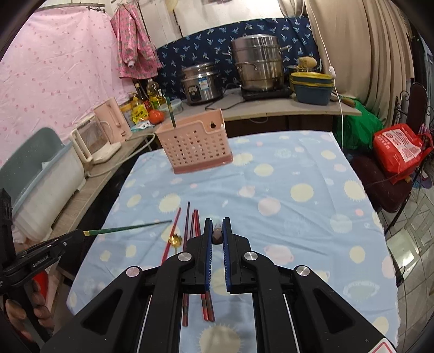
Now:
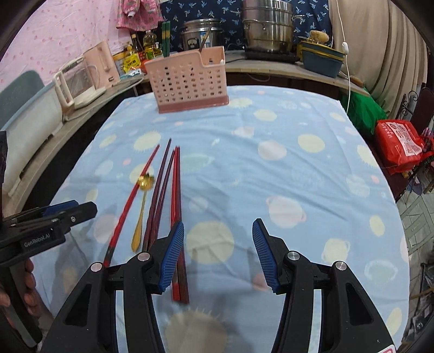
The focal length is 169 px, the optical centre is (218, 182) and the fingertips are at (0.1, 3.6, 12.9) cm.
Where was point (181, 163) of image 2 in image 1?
[200, 223]
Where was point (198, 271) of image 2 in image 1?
[220, 300]
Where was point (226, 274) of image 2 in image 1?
[239, 301]
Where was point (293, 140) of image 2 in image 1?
[286, 192]
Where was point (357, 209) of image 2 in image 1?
[339, 244]
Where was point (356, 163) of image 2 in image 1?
[341, 201]
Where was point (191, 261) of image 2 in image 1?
[214, 294]
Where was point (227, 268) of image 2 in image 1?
[239, 298]
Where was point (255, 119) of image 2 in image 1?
[255, 175]
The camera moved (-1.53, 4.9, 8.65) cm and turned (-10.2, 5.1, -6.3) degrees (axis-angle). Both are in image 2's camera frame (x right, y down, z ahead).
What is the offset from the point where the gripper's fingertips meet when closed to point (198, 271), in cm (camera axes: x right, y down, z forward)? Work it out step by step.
Match in image 1: (220, 300)
Lens distortion: too large to triangulate
Estimated depth ≈ 15.6 cm
Right of the camera ≈ -2.1 cm
Down from the camera ≈ 9.1 cm
From the fingertips = (right, down, depth) - fingertips = (-2.1, 9.1, 15.6) - (0.1, 3.6, 12.9) = (-2.2, 5.5, 2.7) cm
Between the fingers? no
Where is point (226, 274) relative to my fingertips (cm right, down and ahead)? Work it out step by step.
Match in image 1: (239, 301)
Lens distortion: too large to triangulate
Estimated depth ≈ 15.1 cm
Right of the camera ≈ 0.9 cm
Down from the camera ≈ 9.2 cm
From the fingertips = (right, down, depth) - fingertips = (0.9, 9.2, 15.1) - (0.1, 3.6, 12.9) = (0.8, 5.6, 2.2) cm
Between the fingers? no
